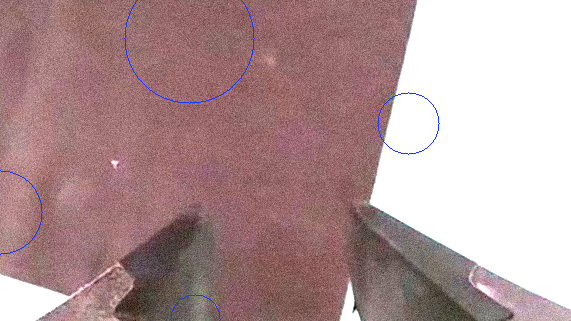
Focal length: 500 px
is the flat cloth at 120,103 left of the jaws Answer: Yes.
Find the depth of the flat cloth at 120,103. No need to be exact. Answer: 162 millimetres.
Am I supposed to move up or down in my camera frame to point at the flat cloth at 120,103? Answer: Up.
